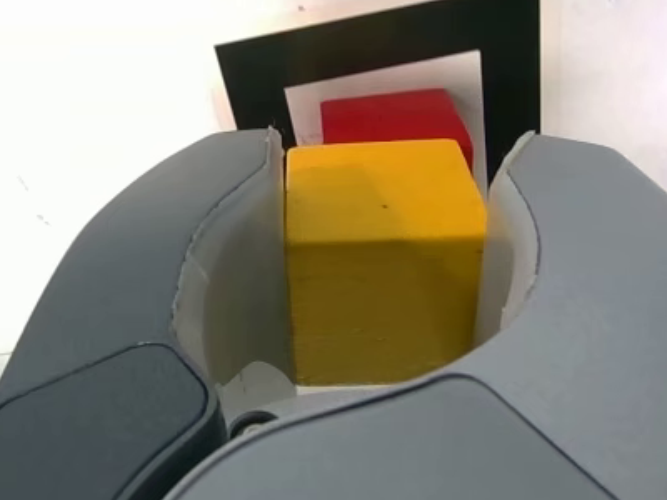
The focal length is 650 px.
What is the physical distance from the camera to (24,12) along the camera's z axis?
18.1 centimetres

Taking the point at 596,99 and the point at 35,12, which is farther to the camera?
the point at 596,99

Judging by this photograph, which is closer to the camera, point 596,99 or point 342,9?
point 342,9

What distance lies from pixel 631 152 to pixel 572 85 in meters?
0.035

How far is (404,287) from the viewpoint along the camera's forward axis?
12.3 cm

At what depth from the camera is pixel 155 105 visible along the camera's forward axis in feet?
0.662

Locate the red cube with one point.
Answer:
(392, 114)

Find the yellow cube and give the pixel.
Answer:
(386, 259)

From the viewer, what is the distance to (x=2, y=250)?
0.232m

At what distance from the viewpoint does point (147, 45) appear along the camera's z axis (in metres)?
0.190

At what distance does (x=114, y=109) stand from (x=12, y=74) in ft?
0.108

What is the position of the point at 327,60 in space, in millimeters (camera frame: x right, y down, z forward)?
(-2, -58, 197)

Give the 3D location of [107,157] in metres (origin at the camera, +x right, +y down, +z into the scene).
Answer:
(-0.076, -0.031, 0.212)

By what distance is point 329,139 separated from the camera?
0.189 metres

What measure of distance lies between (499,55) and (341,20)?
0.050 metres

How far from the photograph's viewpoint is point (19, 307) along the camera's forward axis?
0.248 m

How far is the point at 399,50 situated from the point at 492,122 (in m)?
0.041

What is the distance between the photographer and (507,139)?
21.8 centimetres
